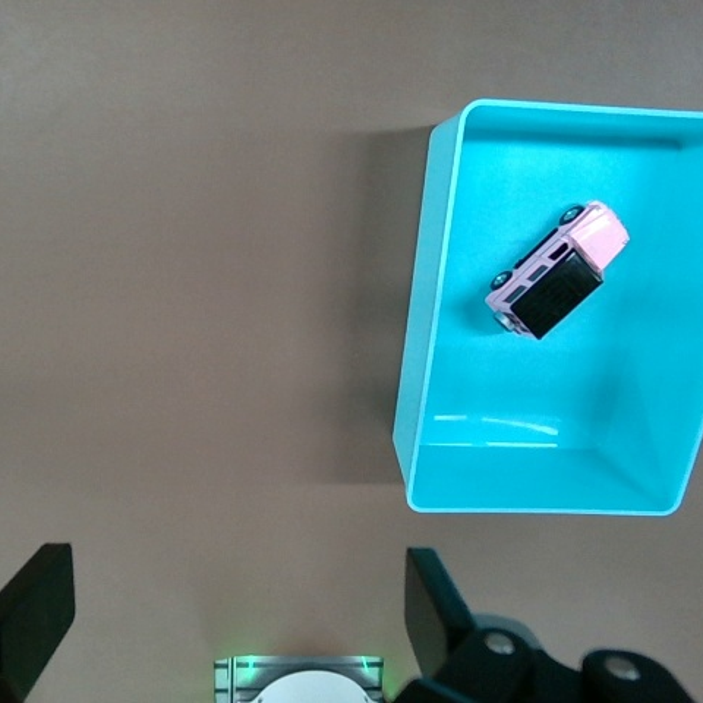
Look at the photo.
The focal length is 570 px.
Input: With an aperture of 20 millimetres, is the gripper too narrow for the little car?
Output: yes
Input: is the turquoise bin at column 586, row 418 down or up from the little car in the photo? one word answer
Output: down
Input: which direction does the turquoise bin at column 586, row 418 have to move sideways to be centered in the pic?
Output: left
